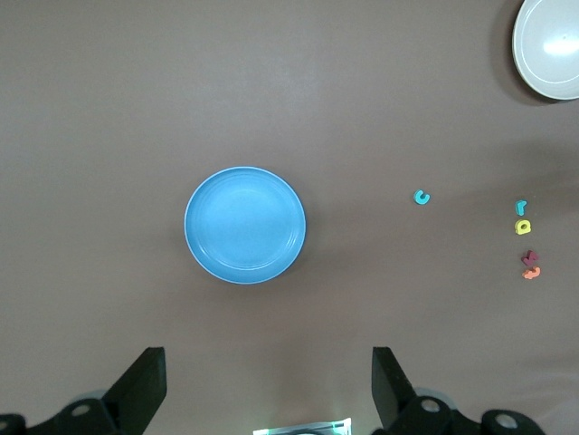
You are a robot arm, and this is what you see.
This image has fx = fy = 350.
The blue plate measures 202 mm across.
